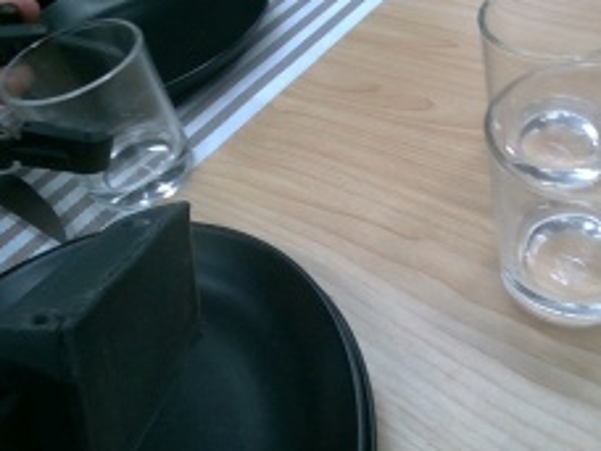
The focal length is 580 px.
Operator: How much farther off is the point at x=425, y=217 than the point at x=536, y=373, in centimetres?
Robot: 6.6 cm
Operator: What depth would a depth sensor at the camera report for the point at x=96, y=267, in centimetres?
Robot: 7.7 cm
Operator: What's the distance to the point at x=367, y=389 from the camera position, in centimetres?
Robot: 20.3 cm
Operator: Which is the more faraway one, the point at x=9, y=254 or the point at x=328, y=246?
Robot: the point at x=9, y=254
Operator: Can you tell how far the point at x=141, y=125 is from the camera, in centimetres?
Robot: 31.3 cm
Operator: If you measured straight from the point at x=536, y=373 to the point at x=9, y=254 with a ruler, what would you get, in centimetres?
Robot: 29.0 cm
